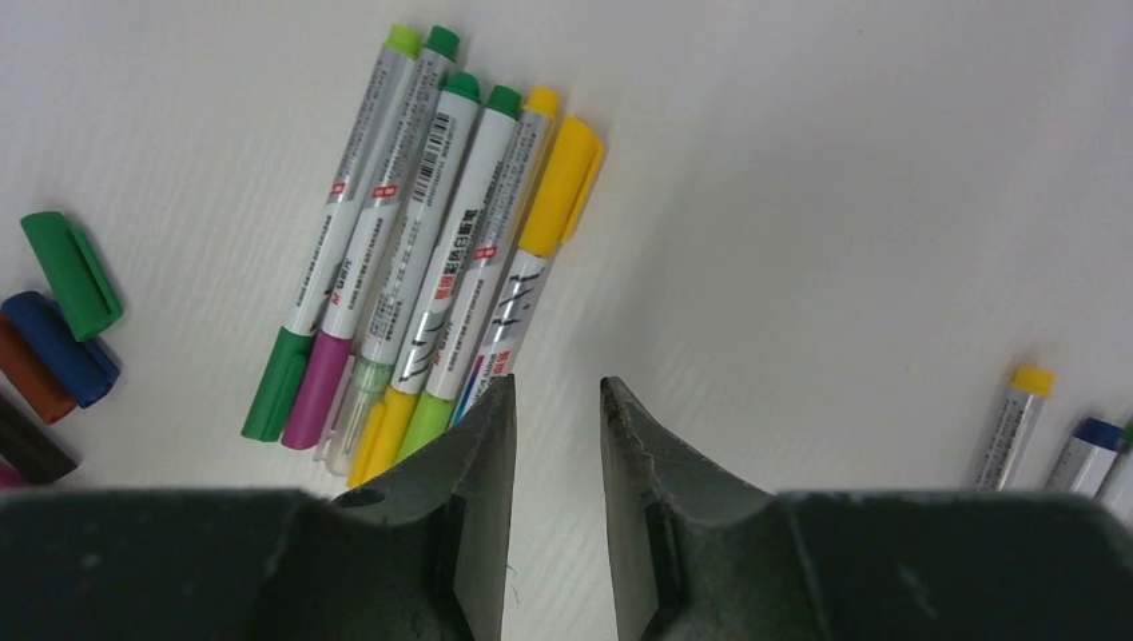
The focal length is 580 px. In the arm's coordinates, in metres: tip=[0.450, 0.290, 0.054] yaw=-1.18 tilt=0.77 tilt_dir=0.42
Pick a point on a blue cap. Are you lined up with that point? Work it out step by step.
Blue cap: pixel (1098, 433)
Where the gripper would land, going straight down: (562, 358)
Gap right in the picture ≈ 0.168 m
Gap up in the picture ≈ -0.022 m
Picture right, in the arm's axes = (cos(yaw), sin(yaw)) = (cos(-1.18), sin(-1.18)) = (0.381, -0.925)
Picture up, in the arm's axes = (-sin(yaw), cos(yaw)) = (0.925, 0.381)
Move = gap right * picture right + gap up * picture up = 0.168 * (0.381, -0.925) + (-0.022) * (0.925, 0.381) = (0.044, -0.164) m
New position = tip + move = (0.450, 0.290) + (0.044, -0.164) = (0.494, 0.126) m
Distance to move = sqrt(0.044^2 + (-0.164)^2) = 0.170 m
Lined up (within 0.02 m)? 0.170 >= 0.02, so no
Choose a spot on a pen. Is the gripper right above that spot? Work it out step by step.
Pen: pixel (269, 410)
Where the gripper would land, going straight down: (562, 358)
Gap right in the picture ≈ -0.096 m
Gap up in the picture ≈ -0.017 m
Picture right, in the arm's axes = (cos(yaw), sin(yaw)) = (cos(-1.18), sin(-1.18)) = (0.381, -0.925)
Picture up, in the arm's axes = (-sin(yaw), cos(yaw)) = (0.925, 0.381)
Move = gap right * picture right + gap up * picture up = -0.096 * (0.381, -0.925) + (-0.017) * (0.925, 0.381) = (-0.052, 0.082) m
New position = tip + move = (0.450, 0.290) + (-0.052, 0.082) = (0.398, 0.372) m
Distance to move = sqrt((-0.052)^2 + 0.082^2) = 0.097 m
Lined up (within 0.02 m)? 0.097 >= 0.02, so no
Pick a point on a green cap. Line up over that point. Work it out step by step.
Green cap: pixel (84, 294)
Where the gripper would land, going straight down: (562, 358)
Gap right in the picture ≈ -0.156 m
Gap up in the picture ≈ 0.021 m
Picture right, in the arm's axes = (cos(yaw), sin(yaw)) = (cos(-1.18), sin(-1.18)) = (0.381, -0.925)
Picture up, in the arm's axes = (-sin(yaw), cos(yaw)) = (0.925, 0.381)
Move = gap right * picture right + gap up * picture up = -0.156 * (0.381, -0.925) + 0.021 * (0.925, 0.381) = (-0.040, 0.152) m
New position = tip + move = (0.450, 0.290) + (-0.040, 0.152) = (0.410, 0.442) m
Distance to move = sqrt((-0.040)^2 + 0.152^2) = 0.157 m
Lined up already (within 0.02 m)? 0.157 >= 0.02, so no
